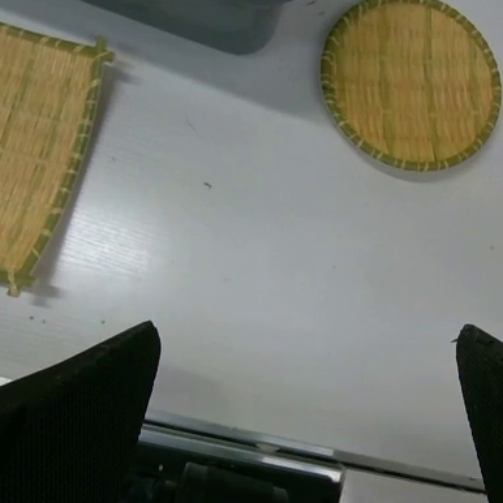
Input: Side offset from my fingertips to the plastic bin at (215, 1), in mm?
Output: 82 millimeters left
Input: After going 200 millimeters forward, am I still short of the plastic bin at (215, 1)? Return a boolean.
Output: True
